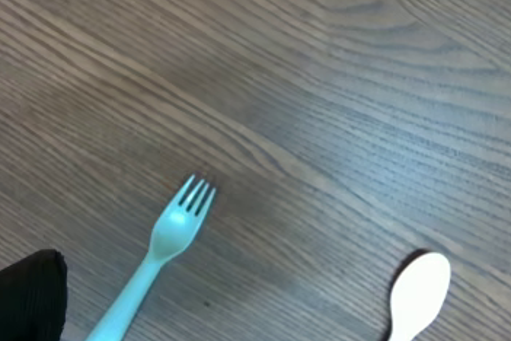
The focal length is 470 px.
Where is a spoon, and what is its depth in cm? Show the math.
Location: (421, 286)
Endpoints: (391, 305), (432, 319)
Apparent size = sqrt((432 - 391)^2 + (319 - 305)^2) = 43 px
Physical size: about 2.8 cm
Depth = focal length * physical size / apparent size = 470 * 2.8 / 43 = 30.6 cm
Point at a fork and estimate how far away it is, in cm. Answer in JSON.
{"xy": [181, 217], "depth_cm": 29.8}
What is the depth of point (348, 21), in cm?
32.4
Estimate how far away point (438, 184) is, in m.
0.316
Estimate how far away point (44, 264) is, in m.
0.088
